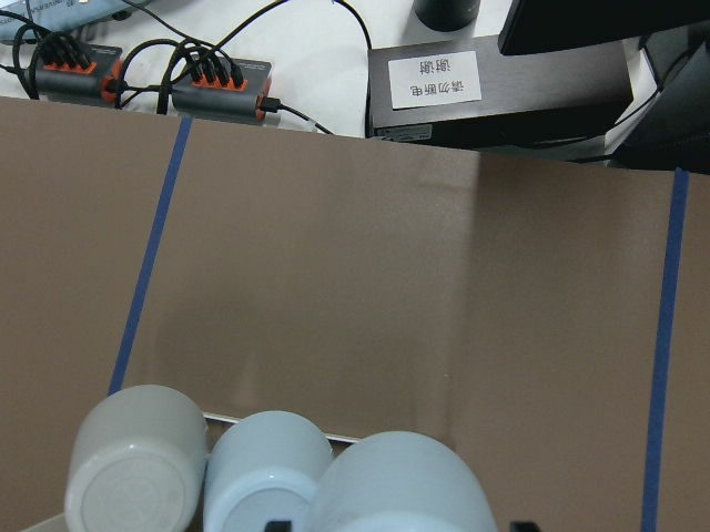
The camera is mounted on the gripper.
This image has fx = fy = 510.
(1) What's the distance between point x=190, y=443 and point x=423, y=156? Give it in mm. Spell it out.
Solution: Two hundred seventy-three millimetres
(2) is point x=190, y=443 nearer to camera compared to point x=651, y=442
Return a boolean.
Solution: True
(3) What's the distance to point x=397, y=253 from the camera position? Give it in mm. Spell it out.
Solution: Four hundred millimetres
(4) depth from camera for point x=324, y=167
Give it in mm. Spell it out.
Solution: Four hundred twenty millimetres
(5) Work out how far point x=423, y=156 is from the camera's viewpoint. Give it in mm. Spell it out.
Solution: Four hundred thirteen millimetres
